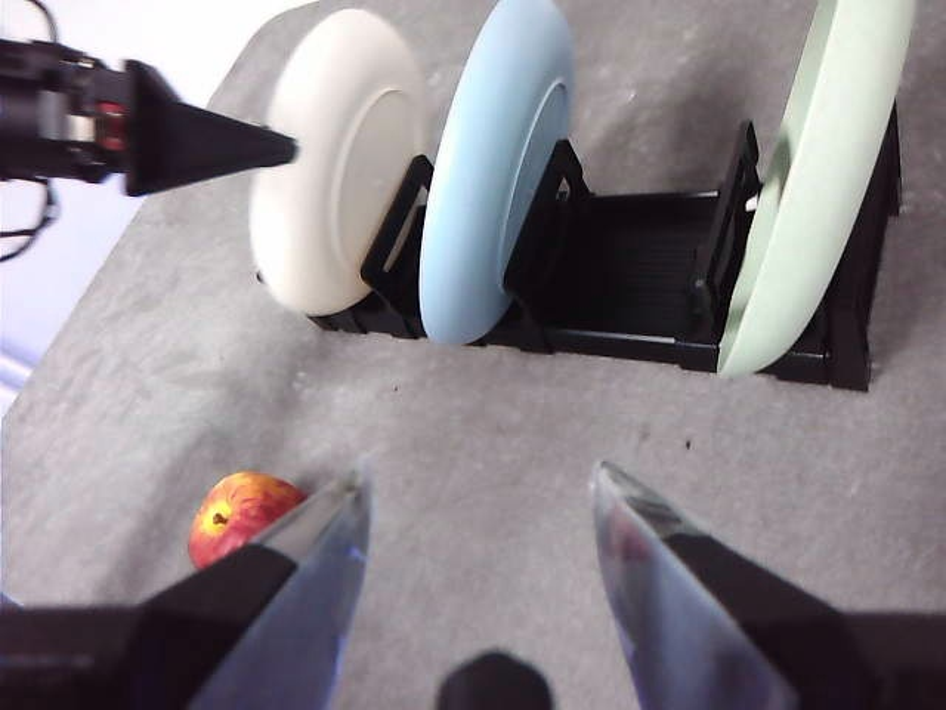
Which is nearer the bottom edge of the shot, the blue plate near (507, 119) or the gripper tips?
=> the gripper tips
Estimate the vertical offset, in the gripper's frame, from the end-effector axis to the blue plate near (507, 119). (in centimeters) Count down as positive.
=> -6.2
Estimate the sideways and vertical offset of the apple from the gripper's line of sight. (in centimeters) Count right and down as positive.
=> [-14.8, 16.3]
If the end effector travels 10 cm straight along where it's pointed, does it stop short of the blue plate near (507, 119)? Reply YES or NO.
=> YES
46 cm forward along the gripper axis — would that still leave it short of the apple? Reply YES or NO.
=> NO
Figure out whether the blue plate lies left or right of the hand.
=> right
